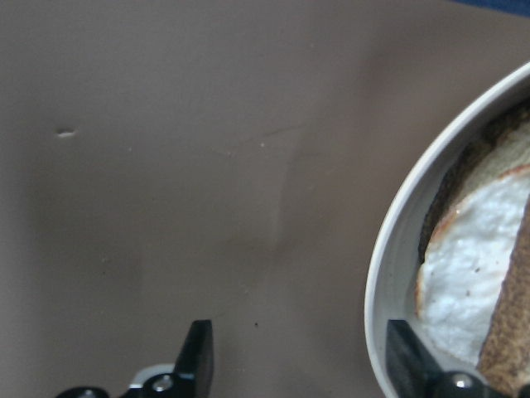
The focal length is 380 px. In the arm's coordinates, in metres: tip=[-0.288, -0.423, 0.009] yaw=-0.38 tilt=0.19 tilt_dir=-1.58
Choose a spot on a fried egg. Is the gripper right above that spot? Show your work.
Fried egg: pixel (462, 271)
Spot straight below the gripper: (290, 310)
Gap right in the image ≈ 0.064 m
Gap up in the image ≈ 0.031 m
Image right, in the arm's axes = (cos(yaw), sin(yaw)) = (cos(-0.38), sin(-0.38)) = (0.929, -0.371)
Image up, in the arm's axes = (-sin(yaw), cos(yaw)) = (0.371, 0.929)
Move = gap right × image right + gap up × image up = 0.064 × (0.929, -0.371) + 0.031 × (0.371, 0.929) = (0.071, 0.005) m
Target = tip + move = (-0.288, -0.423) + (0.071, 0.005) = (-0.217, -0.418) m
Distance to move = √(0.071² + 0.005²) = 0.071 m
Lined up (within 0.02 m)? 0.071 ≥ 0.02, so no
